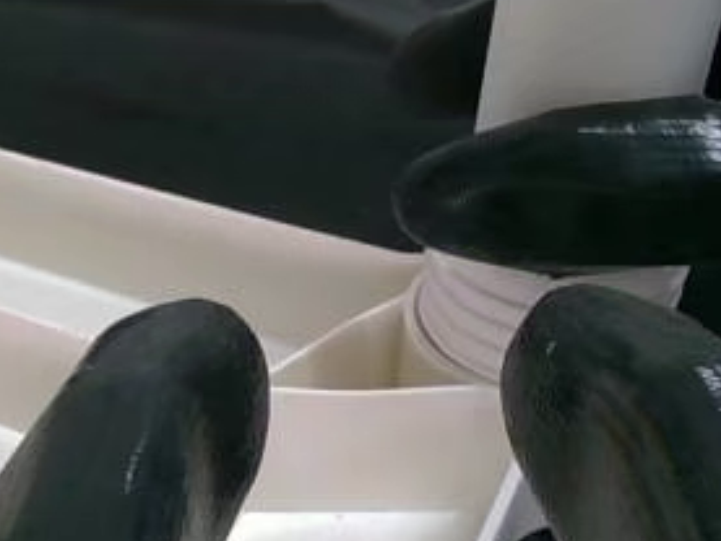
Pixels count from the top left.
Between the spot at (636,391) and the spot at (331,144), the one closer to the camera is the spot at (636,391).
Of the two, the spot at (50,438) and the spot at (238,141), the farther is the spot at (238,141).
As far as I can tell, the spot at (324,81) is 346mm from the camera.
Of the spot at (3,180) and the spot at (636,230), the one in front from the camera's view is the spot at (636,230).
